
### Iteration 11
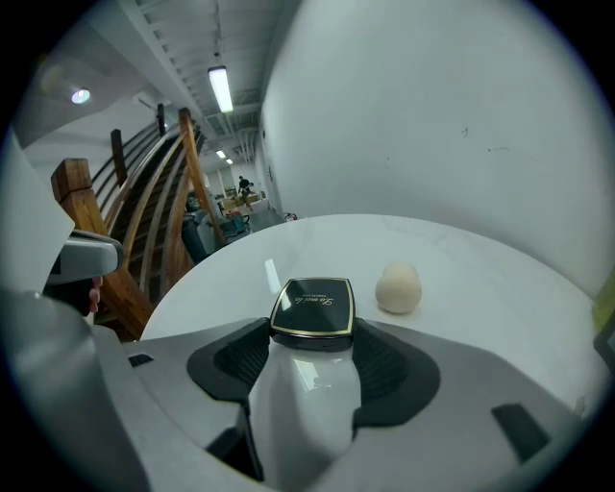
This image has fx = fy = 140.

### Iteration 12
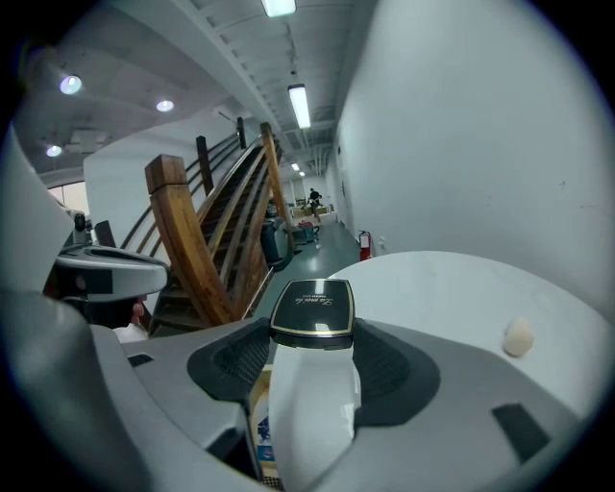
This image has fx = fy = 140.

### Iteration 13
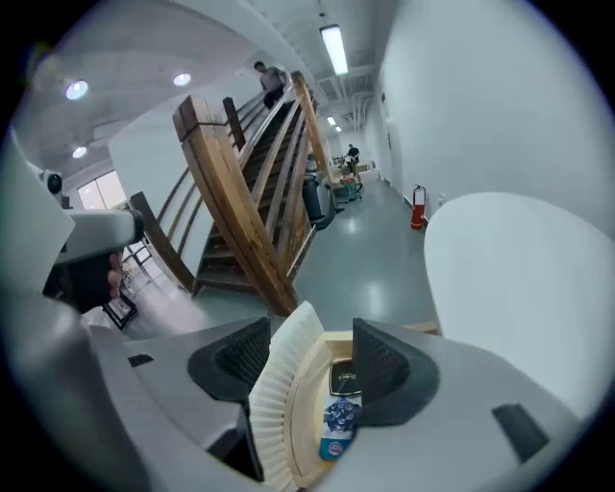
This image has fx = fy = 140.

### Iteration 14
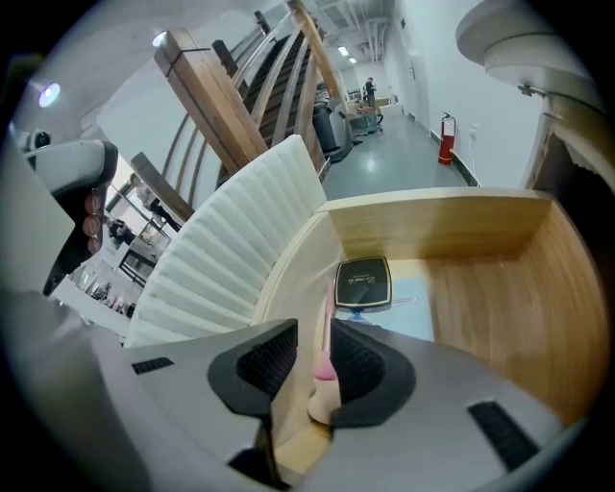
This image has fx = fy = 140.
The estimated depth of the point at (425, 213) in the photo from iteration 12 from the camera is 67.1 cm.
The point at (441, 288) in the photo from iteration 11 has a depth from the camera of 13.4 cm.
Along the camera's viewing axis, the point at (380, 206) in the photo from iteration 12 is 132.0 cm out.
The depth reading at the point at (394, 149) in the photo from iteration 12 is 81.4 cm.
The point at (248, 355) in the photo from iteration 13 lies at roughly 6.5 cm from the camera.
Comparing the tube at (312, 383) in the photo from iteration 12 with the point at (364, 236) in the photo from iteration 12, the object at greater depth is the point at (364, 236) in the photo from iteration 12.
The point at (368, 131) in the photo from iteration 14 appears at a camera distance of 204.9 cm.
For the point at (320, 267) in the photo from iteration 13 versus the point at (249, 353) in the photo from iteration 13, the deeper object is the point at (320, 267) in the photo from iteration 13.
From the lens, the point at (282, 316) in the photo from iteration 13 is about 100.3 cm away.
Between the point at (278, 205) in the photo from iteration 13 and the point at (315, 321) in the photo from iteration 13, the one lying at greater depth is the point at (278, 205) in the photo from iteration 13.
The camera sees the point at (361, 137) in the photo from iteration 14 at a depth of 206.8 cm.
